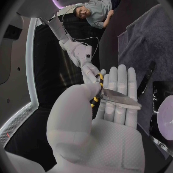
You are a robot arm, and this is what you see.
Does the surface at 45,55 lie farther from the camera than the surface at 117,35? Return a boolean. true
Which has the larger distance to the camera, the surface at 122,56 or the surface at 100,33? the surface at 100,33
If I'm looking through this camera, how far away is the surface at 46,93? 135.0 cm
Could you estimate how far the surface at 89,37 is from the camera? 114.7 cm
